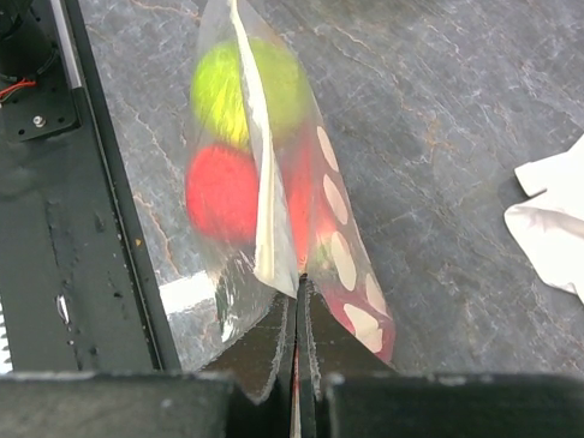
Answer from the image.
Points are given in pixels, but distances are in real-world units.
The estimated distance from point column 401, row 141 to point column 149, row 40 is 11.9 in.
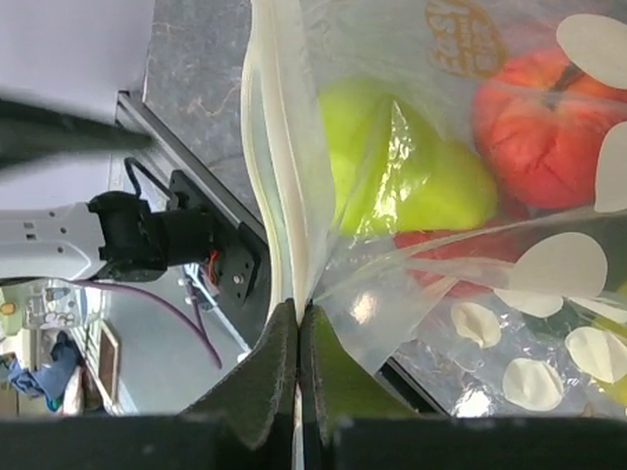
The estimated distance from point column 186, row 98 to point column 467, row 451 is 25.9 in.
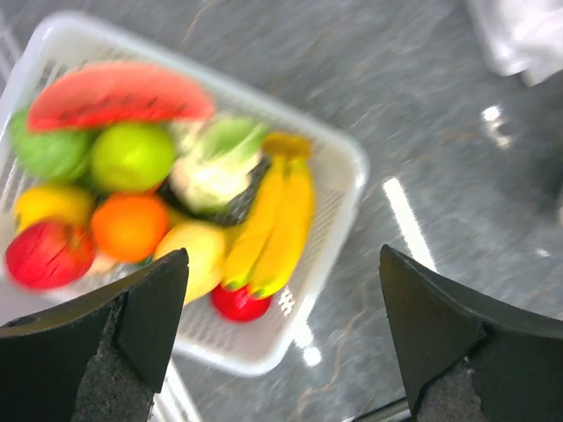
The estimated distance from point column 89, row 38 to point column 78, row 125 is 4.3 in.
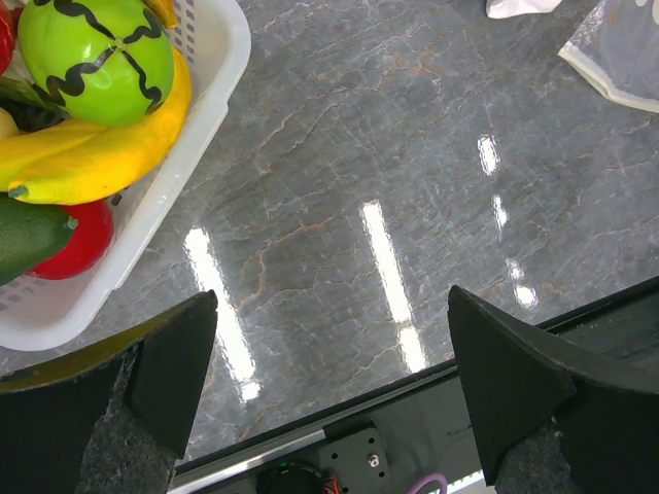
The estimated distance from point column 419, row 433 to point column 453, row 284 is 6.5 in.
